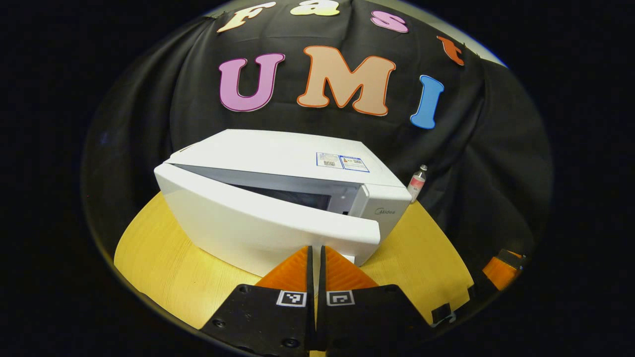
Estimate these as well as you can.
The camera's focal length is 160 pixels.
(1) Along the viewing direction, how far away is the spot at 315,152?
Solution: 27.5 cm
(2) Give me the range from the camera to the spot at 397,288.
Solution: 6.3 cm
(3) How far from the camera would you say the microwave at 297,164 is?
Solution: 22.2 cm
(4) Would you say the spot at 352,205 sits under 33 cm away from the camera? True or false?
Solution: true
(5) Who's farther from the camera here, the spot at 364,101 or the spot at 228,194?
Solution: the spot at 364,101
